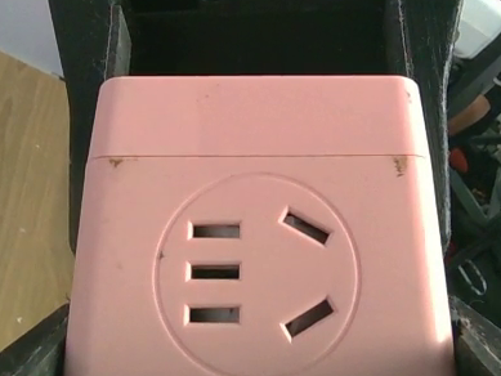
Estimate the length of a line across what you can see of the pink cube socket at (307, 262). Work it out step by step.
Actual span ≈ 5.7 cm
Opposite edges: (76, 262), (442, 262)
Apparent span = 442 − 76 = 366 px
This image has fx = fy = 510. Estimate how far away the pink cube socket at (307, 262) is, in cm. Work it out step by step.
Depth = focal length × actual span / apparent span = 510 × 5.7 / 366 = 7.9 cm
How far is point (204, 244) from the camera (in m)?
0.079
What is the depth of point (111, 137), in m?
0.085
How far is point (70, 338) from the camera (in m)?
0.077
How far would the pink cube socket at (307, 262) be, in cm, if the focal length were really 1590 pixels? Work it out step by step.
Depth = focal length × actual span / apparent span = 1590 × 5.7 / 366 = 24.8 cm
